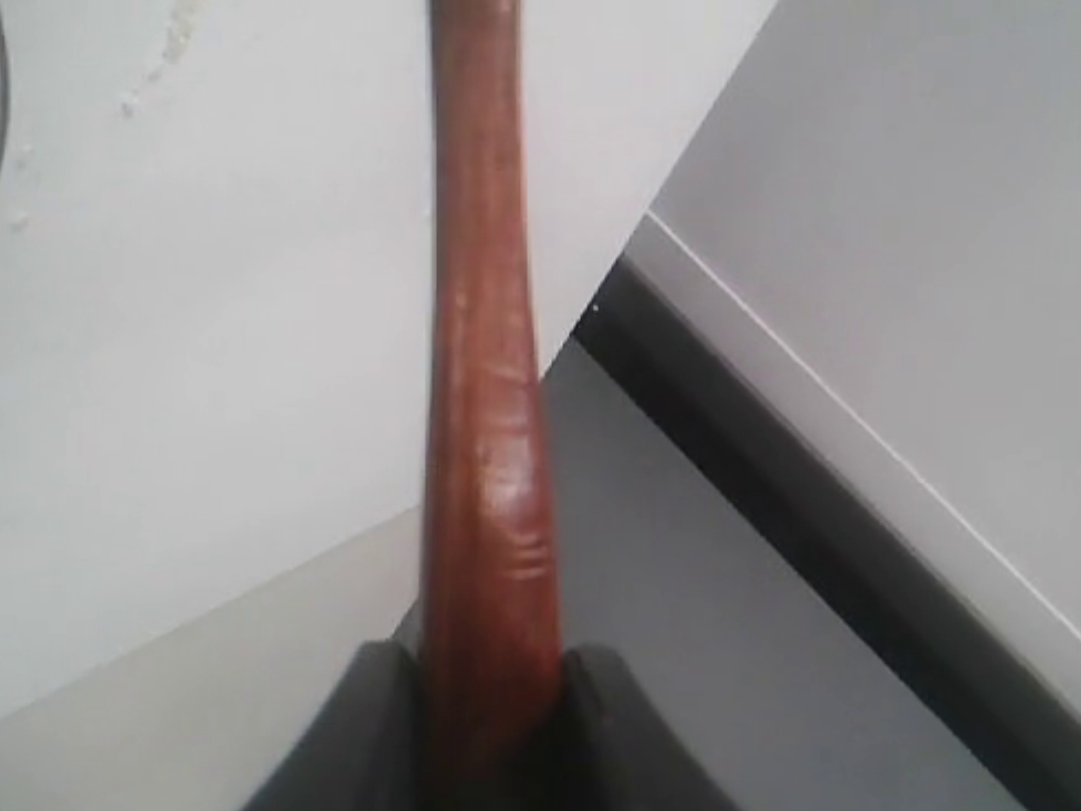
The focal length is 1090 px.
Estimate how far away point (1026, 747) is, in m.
0.917
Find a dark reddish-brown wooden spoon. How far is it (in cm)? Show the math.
Position in the image: (486, 402)
Edges: (428, 465), (546, 465)
Size in pixels = 546 - 428 = 118 px
Real size ≈ 1.3 cm
Depth = focal length × real size / size in pixels = 1090 × 1.3 / 118 = 12.0 cm
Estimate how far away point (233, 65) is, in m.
0.299
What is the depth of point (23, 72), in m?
0.256
